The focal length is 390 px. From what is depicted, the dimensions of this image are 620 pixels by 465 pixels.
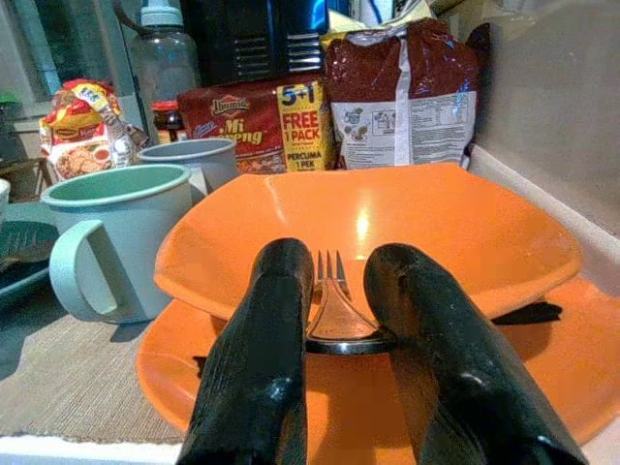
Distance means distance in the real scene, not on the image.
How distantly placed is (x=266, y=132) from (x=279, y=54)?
21.8cm

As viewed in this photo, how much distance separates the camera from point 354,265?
0.240 m

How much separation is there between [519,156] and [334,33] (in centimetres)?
28.3

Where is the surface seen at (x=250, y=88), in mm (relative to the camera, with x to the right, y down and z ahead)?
(-66, -160, 442)

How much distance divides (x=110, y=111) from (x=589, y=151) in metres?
0.501

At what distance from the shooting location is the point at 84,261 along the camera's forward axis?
0.643 feet

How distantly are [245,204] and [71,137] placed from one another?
14.13 inches

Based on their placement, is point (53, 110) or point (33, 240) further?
point (53, 110)

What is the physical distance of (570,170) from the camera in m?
0.242

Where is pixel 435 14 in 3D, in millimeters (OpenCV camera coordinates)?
(175, -299, 538)

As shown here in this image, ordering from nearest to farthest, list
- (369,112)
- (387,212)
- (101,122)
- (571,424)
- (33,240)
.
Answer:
(571,424), (387,212), (33,240), (369,112), (101,122)

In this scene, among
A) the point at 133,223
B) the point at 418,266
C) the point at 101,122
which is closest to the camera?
the point at 418,266

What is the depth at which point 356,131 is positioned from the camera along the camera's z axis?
411 millimetres

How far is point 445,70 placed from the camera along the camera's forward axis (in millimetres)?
381

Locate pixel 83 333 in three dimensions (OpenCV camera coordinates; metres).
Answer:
(-0.126, 0.058, 0.220)

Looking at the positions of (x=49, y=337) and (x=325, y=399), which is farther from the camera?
(x=49, y=337)

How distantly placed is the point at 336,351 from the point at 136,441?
0.112 m

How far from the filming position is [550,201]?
260 millimetres

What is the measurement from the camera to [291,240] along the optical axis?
0.101 meters

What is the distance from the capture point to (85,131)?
487 millimetres

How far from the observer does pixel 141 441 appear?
0.152 m

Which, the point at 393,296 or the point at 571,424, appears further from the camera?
the point at 571,424

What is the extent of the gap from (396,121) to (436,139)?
45mm
